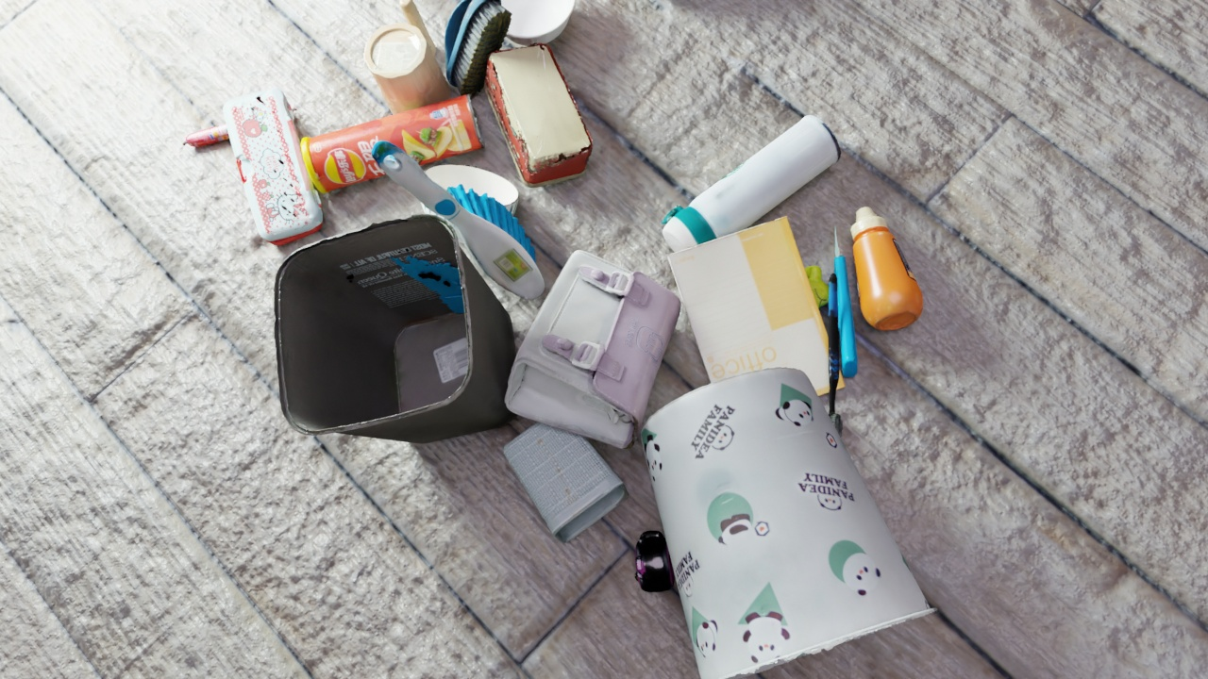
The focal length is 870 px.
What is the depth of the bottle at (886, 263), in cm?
98.9
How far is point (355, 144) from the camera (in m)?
1.042
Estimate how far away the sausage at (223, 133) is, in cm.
113.6
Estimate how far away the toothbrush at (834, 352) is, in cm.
96.3
